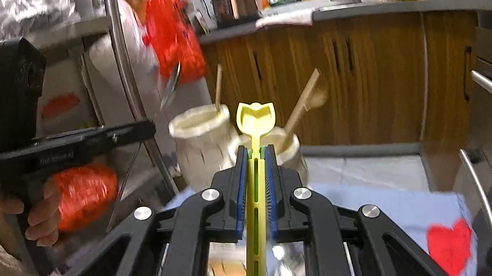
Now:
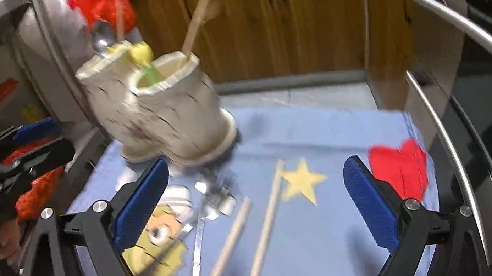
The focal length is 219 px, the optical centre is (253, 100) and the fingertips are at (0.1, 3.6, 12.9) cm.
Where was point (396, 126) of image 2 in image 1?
[451, 207]
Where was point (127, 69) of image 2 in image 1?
[226, 135]
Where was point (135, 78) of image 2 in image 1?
[234, 146]
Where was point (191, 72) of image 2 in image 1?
[294, 154]
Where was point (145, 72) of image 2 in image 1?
[243, 141]
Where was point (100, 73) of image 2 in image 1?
[200, 136]
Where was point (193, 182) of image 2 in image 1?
[271, 246]
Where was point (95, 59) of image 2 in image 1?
[193, 119]
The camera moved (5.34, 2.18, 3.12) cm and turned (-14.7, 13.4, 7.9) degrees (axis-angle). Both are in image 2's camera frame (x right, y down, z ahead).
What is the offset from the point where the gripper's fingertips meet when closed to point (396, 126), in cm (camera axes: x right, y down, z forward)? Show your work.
Same point in image 1: (451, 207)
Lens distortion: too large to triangulate
Depth by eye ≈ 22.5 cm
Right of the camera ≈ 17.5 cm
Down from the camera ≈ 3.3 cm
Offset = (right, down, depth) − fingertips = (17.5, 3.3, 22.5) − (0.1, 3.6, 12.9) = (17.4, -0.3, 9.6) cm
Between the fingers? no
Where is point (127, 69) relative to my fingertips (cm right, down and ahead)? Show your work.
Same point in image 1: (226, 135)
Lens distortion: too large to triangulate
Depth by eye ≈ 22.2 cm
Right of the camera ≈ -14.6 cm
Down from the camera ≈ -3.6 cm
Offset = (right, down, depth) − fingertips = (-14.6, -3.6, 22.2) − (0.1, 3.6, 12.9) = (-14.7, -7.2, 9.3) cm
Between the fingers? no
